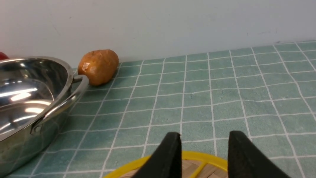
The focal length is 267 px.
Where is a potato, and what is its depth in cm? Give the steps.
Location: (99, 66)
Edges: (86, 53), (112, 77)
Size in the image = sqrt((112 - 86)**2 + (77 - 53)**2) = 35 px
True size ~ 6.2 cm
Depth = focal length * true size / size in the image = 267 * 6.2 / 35 = 47.3 cm
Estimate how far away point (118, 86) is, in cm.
48.7
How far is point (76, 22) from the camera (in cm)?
52.7
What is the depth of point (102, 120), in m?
0.401
